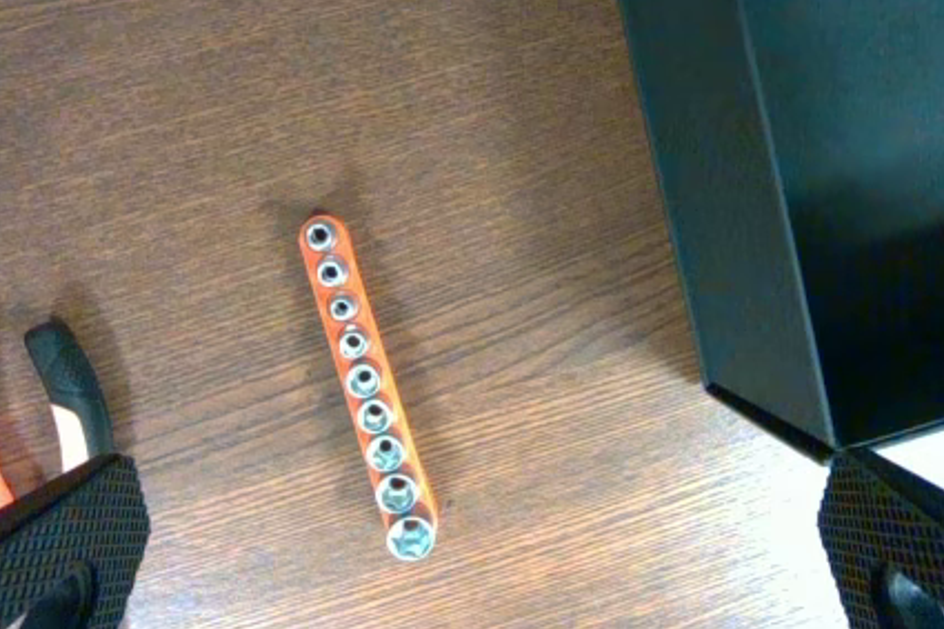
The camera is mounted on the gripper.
> Am I to the right of the orange socket rail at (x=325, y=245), meaning I should slide left? Format: JSON
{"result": true}
> Estimate how much forward motion is left before the fingertips come level with the orange socket rail. In m, please. Format: JSON
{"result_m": 0.144}
